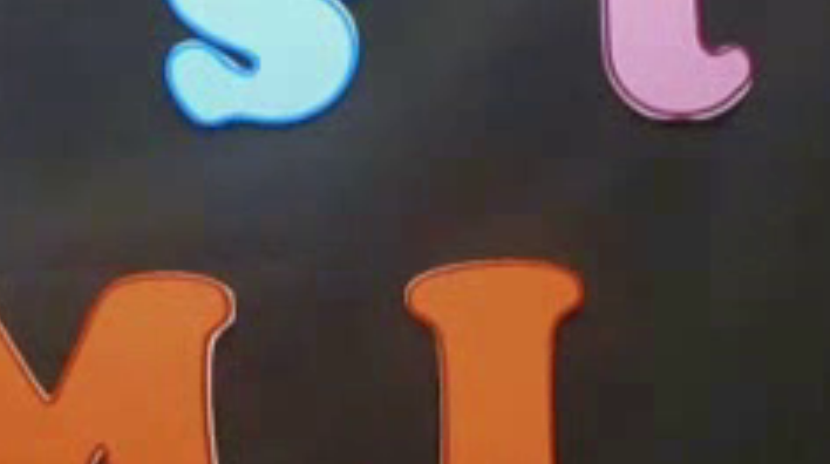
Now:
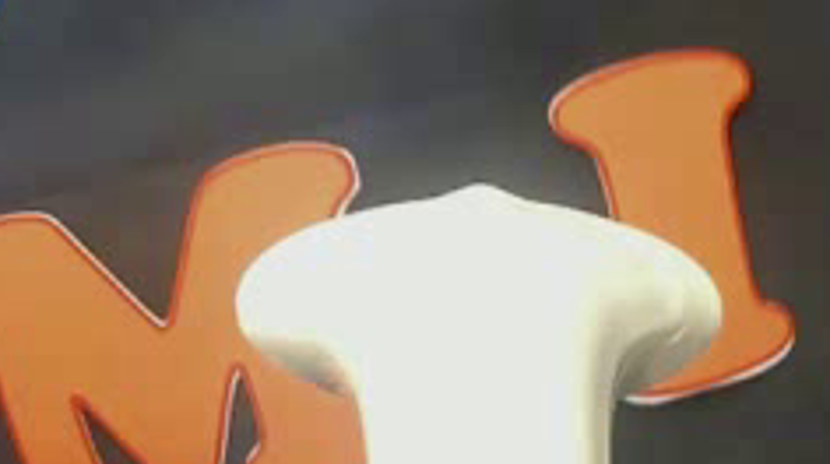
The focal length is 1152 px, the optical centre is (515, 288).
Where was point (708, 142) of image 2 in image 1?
[536, 341]
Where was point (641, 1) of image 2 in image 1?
[505, 210]
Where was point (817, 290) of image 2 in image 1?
out of view
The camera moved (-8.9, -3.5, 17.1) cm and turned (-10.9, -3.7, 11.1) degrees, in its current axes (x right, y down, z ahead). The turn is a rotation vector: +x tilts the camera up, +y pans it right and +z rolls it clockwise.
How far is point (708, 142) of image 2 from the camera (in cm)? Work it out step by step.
Match in image 1: (536, 341)
Lens distortion: too large to triangulate
Depth ~ 100.0 cm
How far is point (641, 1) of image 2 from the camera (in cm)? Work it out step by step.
Match in image 1: (505, 210)
Lens distortion: too large to triangulate
Depth ~ 97.9 cm
